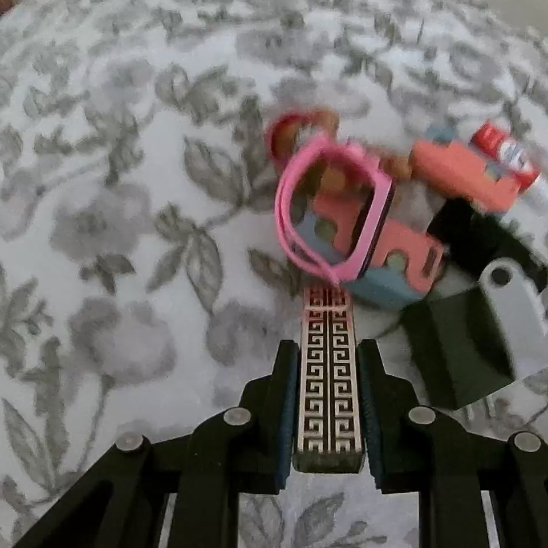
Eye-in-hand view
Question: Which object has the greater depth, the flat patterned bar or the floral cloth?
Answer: the floral cloth

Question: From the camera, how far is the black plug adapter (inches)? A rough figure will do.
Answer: ~6 inches

